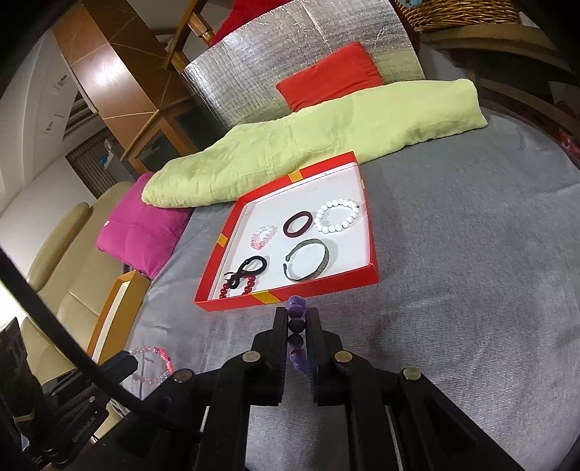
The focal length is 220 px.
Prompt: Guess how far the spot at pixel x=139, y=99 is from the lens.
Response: Estimated at 65.3 cm.

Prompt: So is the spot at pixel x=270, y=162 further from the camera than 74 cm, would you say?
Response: No

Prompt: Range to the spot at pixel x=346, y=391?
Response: I'd estimate 6.6 cm.

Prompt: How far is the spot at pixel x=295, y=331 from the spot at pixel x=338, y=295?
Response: Close to 11.9 cm.

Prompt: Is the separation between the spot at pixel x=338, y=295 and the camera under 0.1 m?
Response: No

